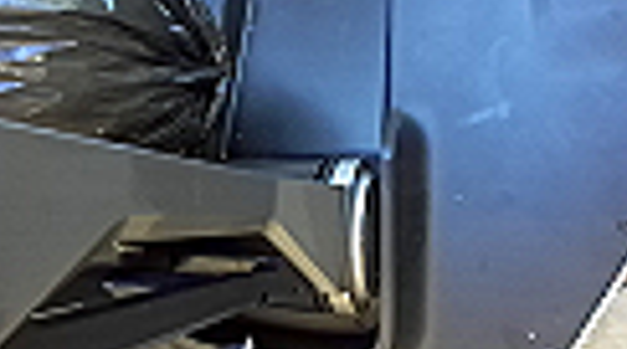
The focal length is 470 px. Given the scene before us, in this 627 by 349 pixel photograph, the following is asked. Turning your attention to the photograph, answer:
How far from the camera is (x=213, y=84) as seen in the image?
381 millimetres

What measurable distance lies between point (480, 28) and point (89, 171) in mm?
374

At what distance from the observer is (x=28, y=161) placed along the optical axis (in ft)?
0.410

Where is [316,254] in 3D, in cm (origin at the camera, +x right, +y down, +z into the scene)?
(0.2, 5.1, 30.3)

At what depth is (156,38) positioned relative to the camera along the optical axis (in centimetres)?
32.8

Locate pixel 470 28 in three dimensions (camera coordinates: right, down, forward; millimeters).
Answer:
(145, -136, 418)

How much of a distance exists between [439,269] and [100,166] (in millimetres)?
306

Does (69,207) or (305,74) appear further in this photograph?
(305,74)

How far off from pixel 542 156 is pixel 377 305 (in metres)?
0.184

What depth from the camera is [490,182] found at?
388 mm

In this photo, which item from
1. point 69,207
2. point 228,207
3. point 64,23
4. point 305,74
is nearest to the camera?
point 69,207

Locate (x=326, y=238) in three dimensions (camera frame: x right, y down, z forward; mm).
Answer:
(9, 43, 313)

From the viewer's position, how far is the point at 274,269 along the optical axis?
0.284 meters

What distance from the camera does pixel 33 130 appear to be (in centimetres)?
12.5

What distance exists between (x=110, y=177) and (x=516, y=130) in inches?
13.32

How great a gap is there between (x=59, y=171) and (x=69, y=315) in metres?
0.053

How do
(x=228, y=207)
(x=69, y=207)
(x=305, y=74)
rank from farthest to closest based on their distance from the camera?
1. (x=305, y=74)
2. (x=228, y=207)
3. (x=69, y=207)

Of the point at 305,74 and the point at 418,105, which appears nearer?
the point at 418,105

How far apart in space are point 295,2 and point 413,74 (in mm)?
227

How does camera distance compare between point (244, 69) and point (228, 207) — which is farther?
point (244, 69)

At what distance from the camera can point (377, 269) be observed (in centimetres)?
38.2

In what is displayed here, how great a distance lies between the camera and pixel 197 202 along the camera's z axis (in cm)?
19.7

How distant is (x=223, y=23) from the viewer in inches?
22.80
